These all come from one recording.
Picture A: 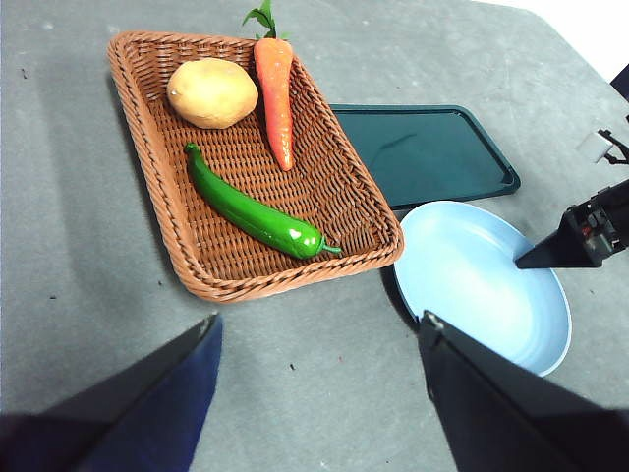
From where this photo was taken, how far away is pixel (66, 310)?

approx. 31.6 centimetres

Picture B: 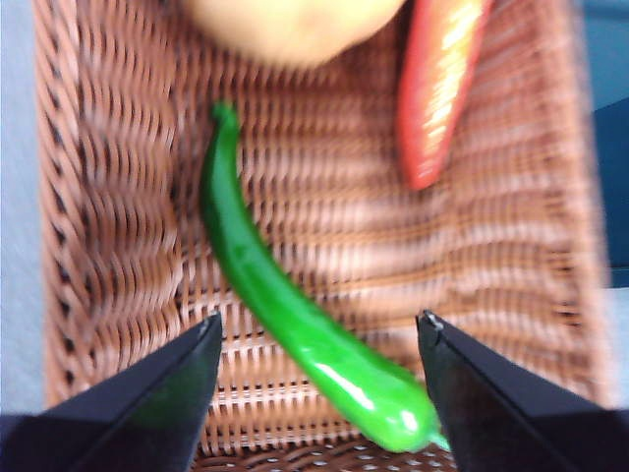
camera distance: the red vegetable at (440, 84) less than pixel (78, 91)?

no

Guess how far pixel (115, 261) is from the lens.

approx. 15.5 centimetres

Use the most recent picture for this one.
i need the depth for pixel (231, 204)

approx. 18.9 centimetres

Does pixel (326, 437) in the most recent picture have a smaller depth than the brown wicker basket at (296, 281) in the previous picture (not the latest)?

yes

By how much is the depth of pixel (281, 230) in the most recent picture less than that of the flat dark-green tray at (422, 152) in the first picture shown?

35.6 centimetres

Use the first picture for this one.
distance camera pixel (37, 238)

approx. 33.8 centimetres

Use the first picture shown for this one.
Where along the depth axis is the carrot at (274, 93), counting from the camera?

approx. 44.5 centimetres

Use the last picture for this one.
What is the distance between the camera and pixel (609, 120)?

approx. 25.6 centimetres

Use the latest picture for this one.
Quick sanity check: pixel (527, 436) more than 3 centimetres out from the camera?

yes

